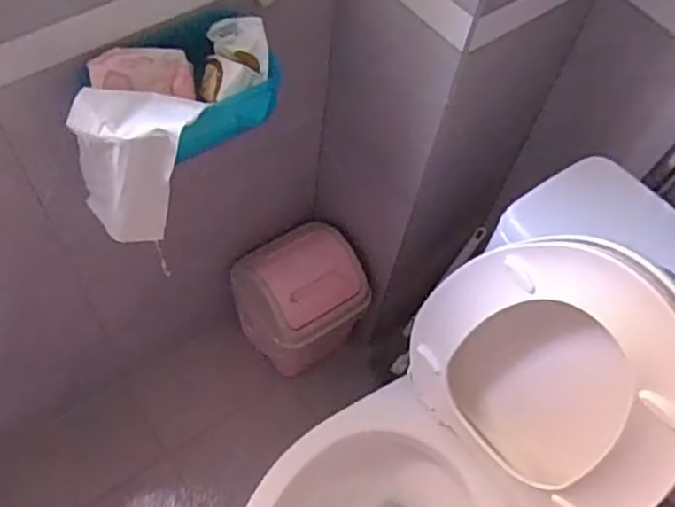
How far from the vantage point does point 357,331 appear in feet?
4.818

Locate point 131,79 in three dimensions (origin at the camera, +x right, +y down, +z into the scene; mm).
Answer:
(-241, -201, 760)

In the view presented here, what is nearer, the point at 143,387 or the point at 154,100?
the point at 154,100

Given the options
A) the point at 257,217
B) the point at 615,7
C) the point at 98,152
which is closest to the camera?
the point at 98,152

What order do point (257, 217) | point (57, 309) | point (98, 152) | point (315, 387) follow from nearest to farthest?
point (98, 152), point (57, 309), point (257, 217), point (315, 387)

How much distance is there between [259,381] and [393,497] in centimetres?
44.6

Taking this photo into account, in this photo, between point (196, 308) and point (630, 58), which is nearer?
point (630, 58)

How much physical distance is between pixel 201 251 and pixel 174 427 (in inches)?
14.82

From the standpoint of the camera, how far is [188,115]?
71.5 cm

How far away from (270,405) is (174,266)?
0.405m

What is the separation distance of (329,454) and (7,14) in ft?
2.575

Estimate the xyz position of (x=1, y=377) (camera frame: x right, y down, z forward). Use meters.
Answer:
(-0.597, 0.220, 1.112)

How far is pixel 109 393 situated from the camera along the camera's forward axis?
4.055 ft

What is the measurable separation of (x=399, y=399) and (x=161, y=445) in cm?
56.1

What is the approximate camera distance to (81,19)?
0.725m

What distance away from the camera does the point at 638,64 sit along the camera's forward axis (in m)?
0.901

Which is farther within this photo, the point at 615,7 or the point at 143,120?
the point at 615,7

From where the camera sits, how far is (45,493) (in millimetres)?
1211

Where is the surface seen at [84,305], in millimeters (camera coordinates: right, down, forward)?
(-447, 92, 1120)

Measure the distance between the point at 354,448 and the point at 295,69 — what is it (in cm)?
65.3

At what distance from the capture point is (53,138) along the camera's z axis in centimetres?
84.2

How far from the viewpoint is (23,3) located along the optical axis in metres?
0.665

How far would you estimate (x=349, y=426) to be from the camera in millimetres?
989
